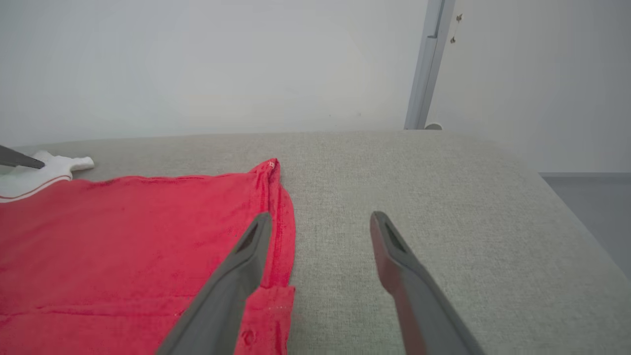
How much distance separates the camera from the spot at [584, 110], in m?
0.576 m.
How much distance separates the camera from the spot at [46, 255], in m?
0.221 m.
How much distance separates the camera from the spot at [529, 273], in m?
0.191 m.
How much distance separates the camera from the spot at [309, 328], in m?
0.170 m.
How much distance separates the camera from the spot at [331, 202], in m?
0.254 m.
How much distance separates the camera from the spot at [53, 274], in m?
0.207 m.
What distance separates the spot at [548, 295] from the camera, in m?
0.177 m.
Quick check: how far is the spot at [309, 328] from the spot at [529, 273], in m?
0.180 m.
